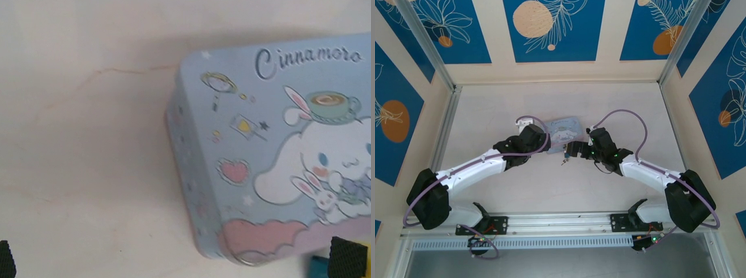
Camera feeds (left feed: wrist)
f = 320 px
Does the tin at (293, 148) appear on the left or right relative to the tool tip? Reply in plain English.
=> My answer: right.
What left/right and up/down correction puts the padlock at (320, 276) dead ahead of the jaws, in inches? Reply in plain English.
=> 4.4 inches right and 4.6 inches down to line up with the padlock at (320, 276).
